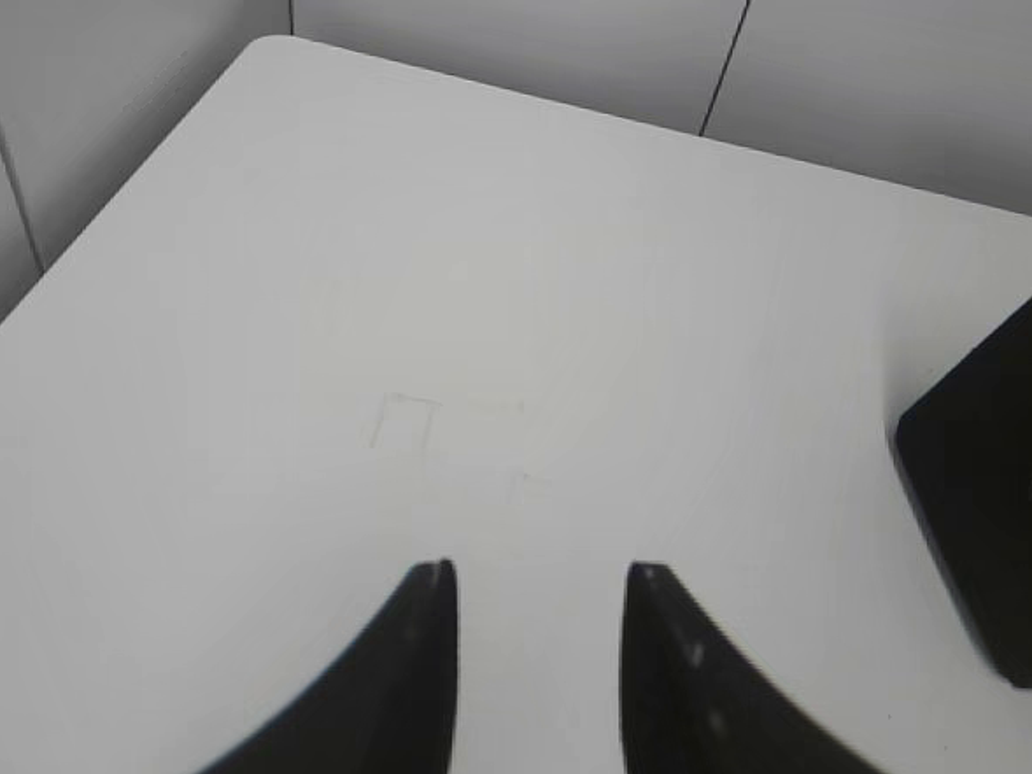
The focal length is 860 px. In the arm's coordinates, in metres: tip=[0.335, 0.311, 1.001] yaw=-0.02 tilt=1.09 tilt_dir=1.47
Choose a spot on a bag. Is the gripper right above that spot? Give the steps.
Bag: at (1006, 508)
Where the gripper would land: below the image
Gap right in the image ≈ 0.231 m
Gap up in the image ≈ 0.157 m
Image right, in the arm's axes = (cos(yaw), sin(yaw)) = (cos(-0.02), sin(-0.02)) = (1.000, -0.020)
Image up, in the arm's axes = (-sin(yaw), cos(yaw)) = (0.020, 1.000)
Move = gap right × image right + gap up × image up = 0.231 × (1.000, -0.020) + 0.157 × (0.020, 1.000) = (0.234, 0.152) m
Target = tip + move = (0.335, 0.311) + (0.234, 0.152) = (0.569, 0.463) m
Length of the move = √(0.234² + 0.152²) = 0.279 m
Lined up (within 0.02 m)? 0.279 ≥ 0.02, so no
